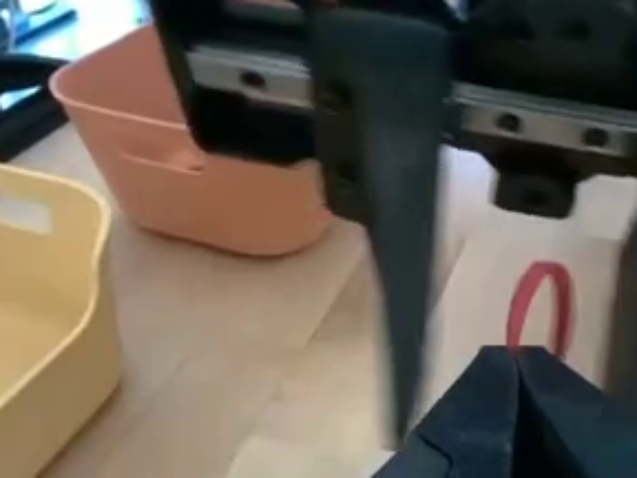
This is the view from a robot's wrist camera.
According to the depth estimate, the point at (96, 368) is 0.285 metres from the camera.
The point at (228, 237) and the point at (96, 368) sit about 0.101 metres from each other.
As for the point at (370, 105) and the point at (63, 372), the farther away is the point at (63, 372).
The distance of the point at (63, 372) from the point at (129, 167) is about 0.124 metres.
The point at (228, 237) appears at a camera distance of 0.364 metres.
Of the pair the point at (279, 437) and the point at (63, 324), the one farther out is the point at (63, 324).
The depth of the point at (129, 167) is 0.361 metres.
